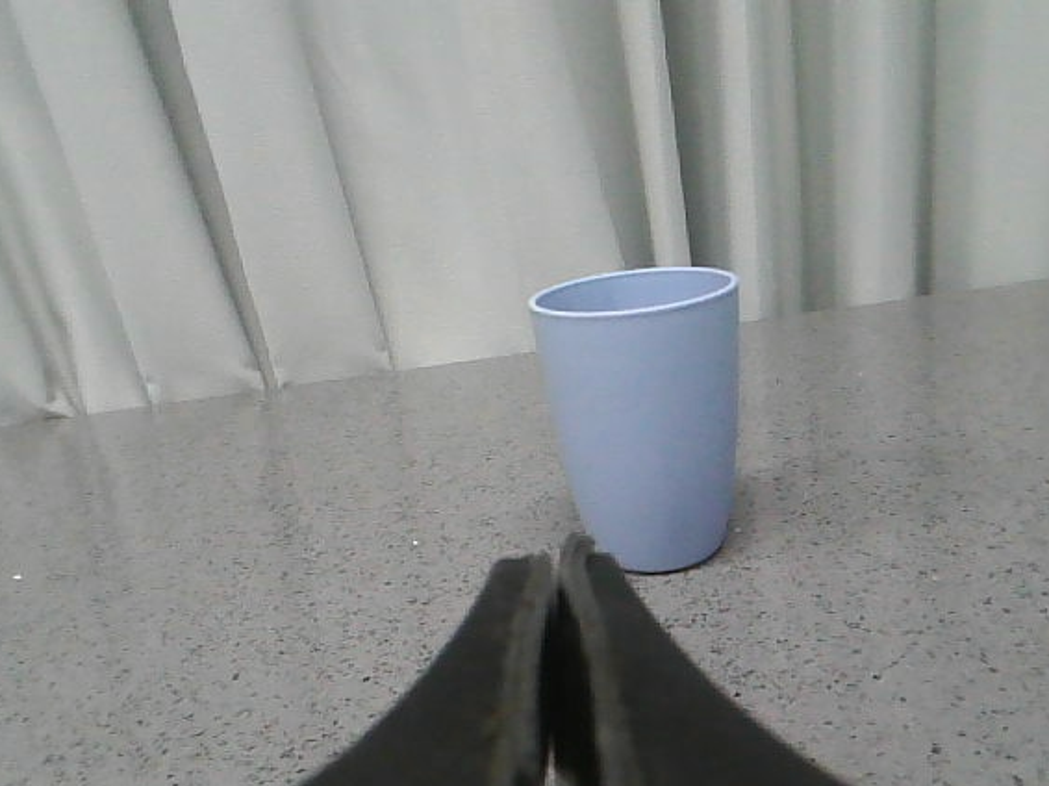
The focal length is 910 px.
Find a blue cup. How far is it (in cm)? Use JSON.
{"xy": [638, 347], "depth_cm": 30.3}
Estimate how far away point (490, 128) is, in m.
0.642
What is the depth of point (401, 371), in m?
0.689
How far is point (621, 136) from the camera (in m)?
0.668
